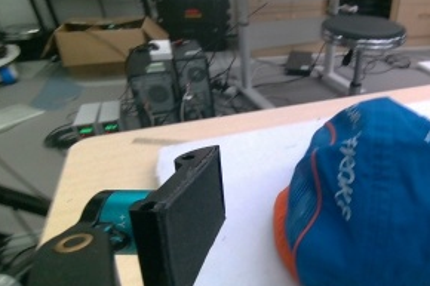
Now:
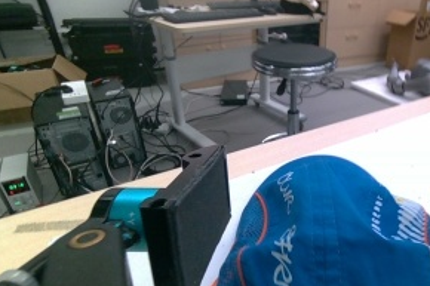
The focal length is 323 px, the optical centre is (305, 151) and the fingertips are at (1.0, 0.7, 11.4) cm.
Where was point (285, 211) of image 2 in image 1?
[351, 128]
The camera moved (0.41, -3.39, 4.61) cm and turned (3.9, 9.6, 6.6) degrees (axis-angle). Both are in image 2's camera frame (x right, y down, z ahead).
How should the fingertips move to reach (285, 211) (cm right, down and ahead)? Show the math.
Same point in image 1: (351, 128)
Lens distortion: small
Corrected for the turn = (351, 128) rotated by (-3.9, -9.6, -6.6) degrees = (295, 148)
Disparity in y = 148 - 211 = -63 px
Pixels from centre = 148 - 151 = -3 px
Depth = (focal length * move down - pixels from centre * move ahead) / disparity = (323 * (-3.39) - (-3) * 4.61) / (-63) = (-1094.97 - (-13.83)) / (-63) = -1081.14 / (-63) = 17.2 cm
Right of the camera = (x - centre x) * depth / focal length = (285 - 305) * 17.2 / 323 = -1.1 cm
Down from the camera = (y - centre y) * depth / focal length = (211 - 151) * 17.2 / 323 = 3.2 cm
From the fingertips = (right, down, depth) - fingertips = (-1.1, 3.2, 17.2) - (1.0, 0.7, 11.4) = (-2.1, 2.5, 5.8) cm
Between the fingers? no
